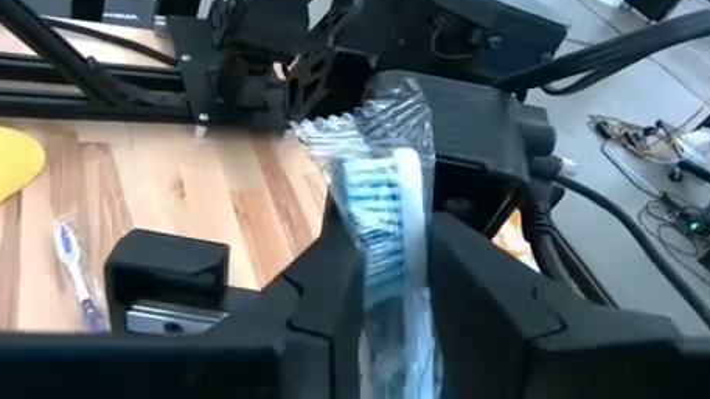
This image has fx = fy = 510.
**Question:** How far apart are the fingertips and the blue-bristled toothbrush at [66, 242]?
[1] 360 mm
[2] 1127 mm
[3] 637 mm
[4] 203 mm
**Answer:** 1

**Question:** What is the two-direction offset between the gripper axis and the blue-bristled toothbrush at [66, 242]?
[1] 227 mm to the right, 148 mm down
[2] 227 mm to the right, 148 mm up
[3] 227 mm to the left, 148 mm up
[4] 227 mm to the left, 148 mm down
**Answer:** 4

